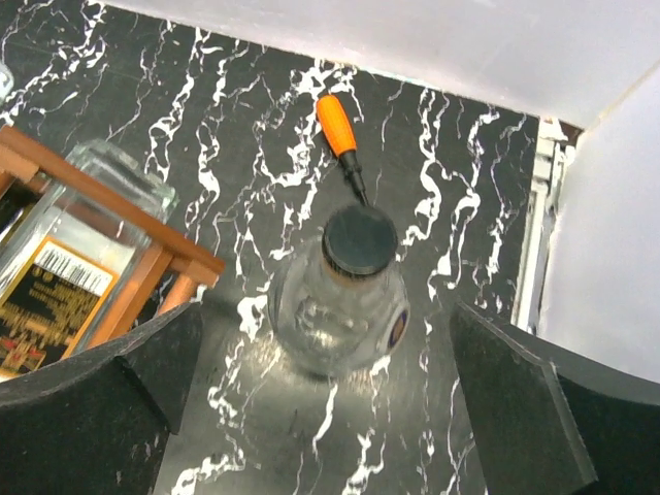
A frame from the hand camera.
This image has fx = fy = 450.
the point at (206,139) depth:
46.0 cm
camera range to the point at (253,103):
47.5 cm
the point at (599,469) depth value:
6.8 cm
